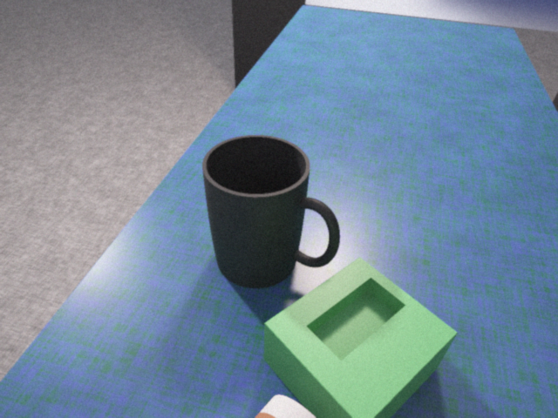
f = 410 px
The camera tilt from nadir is 49 deg.
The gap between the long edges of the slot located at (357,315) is 3.6 cm.
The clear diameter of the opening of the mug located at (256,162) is 8.5 cm.
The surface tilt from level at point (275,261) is 87 deg.
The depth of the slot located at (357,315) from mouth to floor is 1.8 cm.
